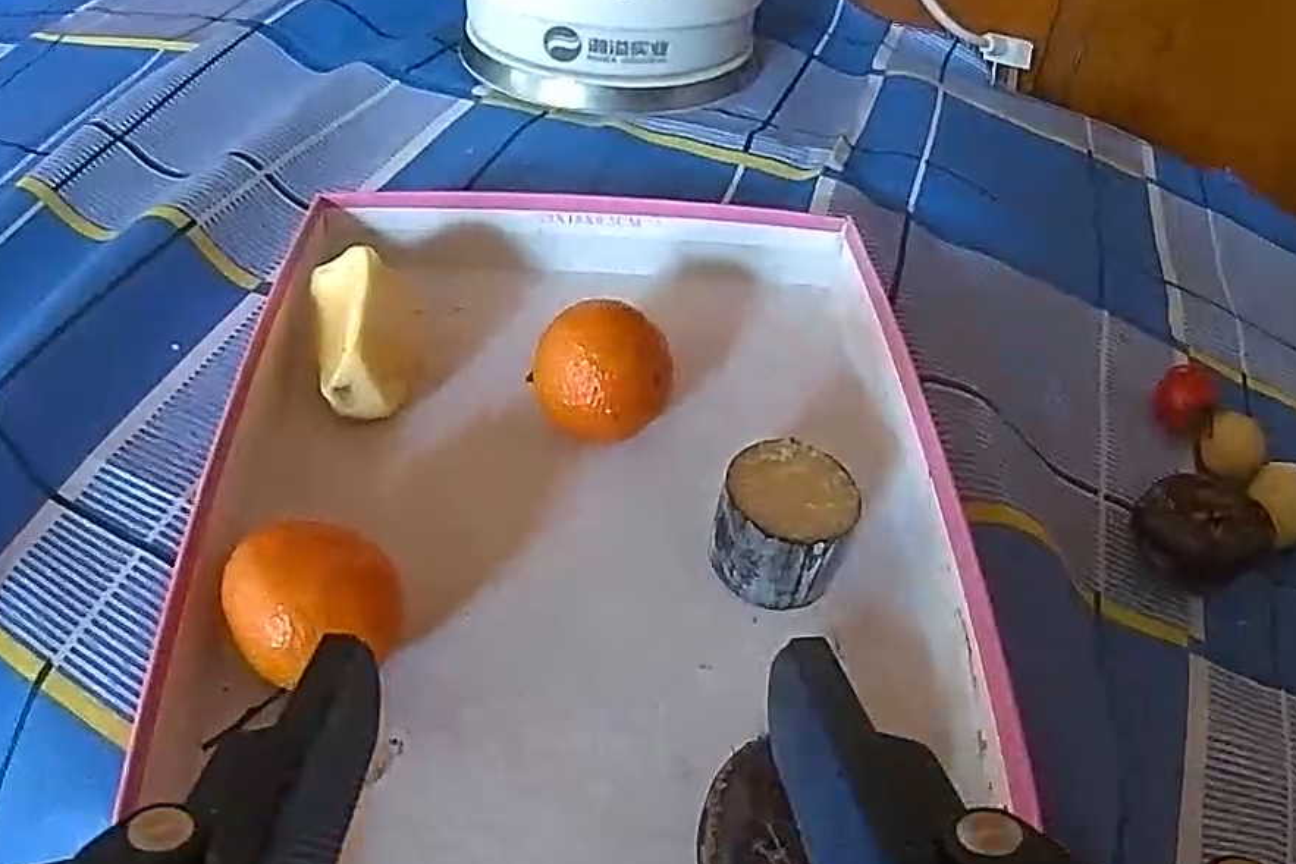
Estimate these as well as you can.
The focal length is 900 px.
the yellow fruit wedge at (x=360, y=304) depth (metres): 0.246
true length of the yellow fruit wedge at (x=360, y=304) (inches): 2.0
